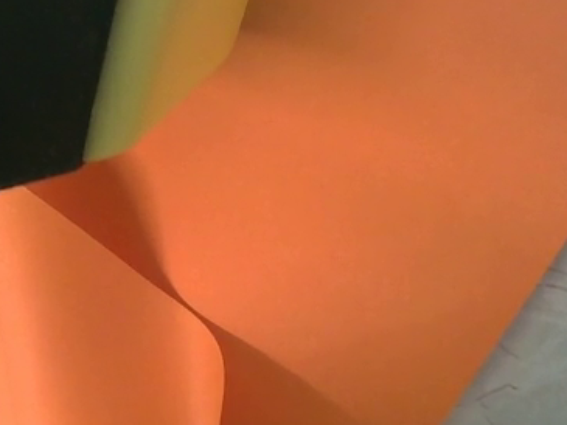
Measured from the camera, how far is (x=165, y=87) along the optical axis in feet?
0.194

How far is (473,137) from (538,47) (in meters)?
0.013

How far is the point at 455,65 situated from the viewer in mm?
84

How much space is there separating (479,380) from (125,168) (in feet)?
0.205

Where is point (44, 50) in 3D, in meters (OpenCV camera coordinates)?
(-0.018, -0.012, 0.046)

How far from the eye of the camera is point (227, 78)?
95mm

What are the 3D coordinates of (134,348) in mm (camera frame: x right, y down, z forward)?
(-25, 22, 97)

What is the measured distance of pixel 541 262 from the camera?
7.9 centimetres

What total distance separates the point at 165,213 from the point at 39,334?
3.4cm

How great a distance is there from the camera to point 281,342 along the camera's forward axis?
0.291ft

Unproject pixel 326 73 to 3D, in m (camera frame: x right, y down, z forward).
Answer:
(0.006, -0.019, 0.089)

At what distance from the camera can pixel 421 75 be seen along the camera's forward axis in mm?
85

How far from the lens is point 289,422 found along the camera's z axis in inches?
3.44

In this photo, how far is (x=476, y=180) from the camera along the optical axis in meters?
0.082

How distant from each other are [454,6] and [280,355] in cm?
5.2

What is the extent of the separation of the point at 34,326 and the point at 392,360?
6.3 cm

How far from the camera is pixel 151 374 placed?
0.313ft

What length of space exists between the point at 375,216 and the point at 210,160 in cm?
2.7
